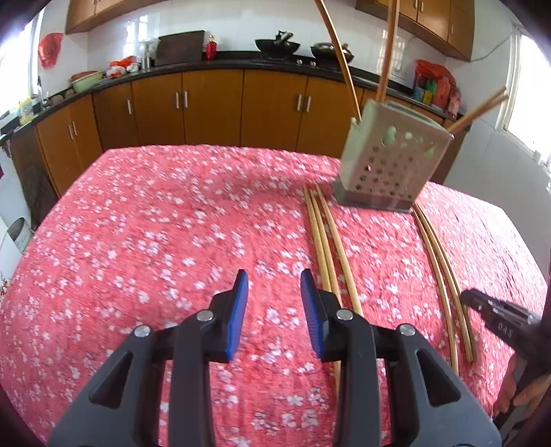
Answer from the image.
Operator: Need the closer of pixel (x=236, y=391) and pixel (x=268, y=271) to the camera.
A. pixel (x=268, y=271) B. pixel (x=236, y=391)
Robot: B
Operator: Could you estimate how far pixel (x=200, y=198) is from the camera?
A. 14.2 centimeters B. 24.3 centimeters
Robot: B
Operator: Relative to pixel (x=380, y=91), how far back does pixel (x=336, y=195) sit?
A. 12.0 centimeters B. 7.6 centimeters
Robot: A
